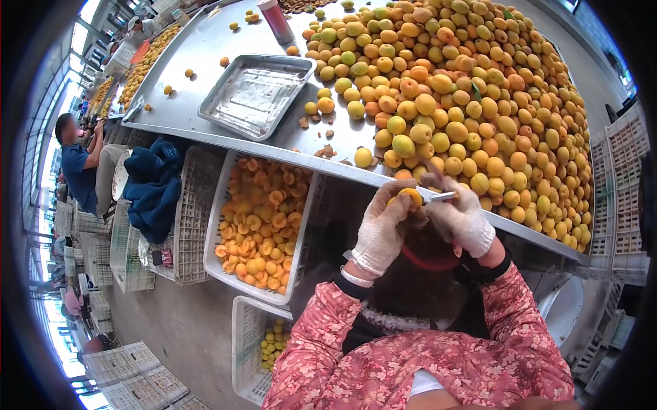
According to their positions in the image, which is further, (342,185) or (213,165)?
(342,185)

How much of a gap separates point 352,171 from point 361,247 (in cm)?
15.3

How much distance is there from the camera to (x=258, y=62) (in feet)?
1.671

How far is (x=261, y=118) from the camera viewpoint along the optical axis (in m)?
0.491

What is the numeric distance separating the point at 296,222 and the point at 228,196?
0.272 metres

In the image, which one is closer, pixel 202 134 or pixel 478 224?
pixel 478 224

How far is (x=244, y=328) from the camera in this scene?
0.605 m

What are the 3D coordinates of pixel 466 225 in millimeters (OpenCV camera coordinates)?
(172, 28, 239)

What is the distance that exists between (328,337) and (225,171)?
612mm

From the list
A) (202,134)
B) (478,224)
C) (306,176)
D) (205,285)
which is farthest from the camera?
(205,285)

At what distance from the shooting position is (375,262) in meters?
0.294

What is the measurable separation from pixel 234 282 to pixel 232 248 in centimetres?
11.1

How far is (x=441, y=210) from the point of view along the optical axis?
0.259 m

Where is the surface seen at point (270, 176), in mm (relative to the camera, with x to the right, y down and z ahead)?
(-215, -91, 654)

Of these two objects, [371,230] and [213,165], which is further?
[213,165]

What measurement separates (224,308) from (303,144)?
94.9 cm

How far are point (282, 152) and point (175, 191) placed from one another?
0.443m

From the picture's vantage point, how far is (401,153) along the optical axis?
377 mm

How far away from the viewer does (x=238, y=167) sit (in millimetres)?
699

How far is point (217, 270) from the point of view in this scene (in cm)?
61.7

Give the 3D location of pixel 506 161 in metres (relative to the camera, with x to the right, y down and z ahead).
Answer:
(0.373, -0.095, 0.342)

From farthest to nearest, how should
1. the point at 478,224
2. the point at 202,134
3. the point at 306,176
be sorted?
the point at 306,176, the point at 202,134, the point at 478,224

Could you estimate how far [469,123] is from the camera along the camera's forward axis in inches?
13.94
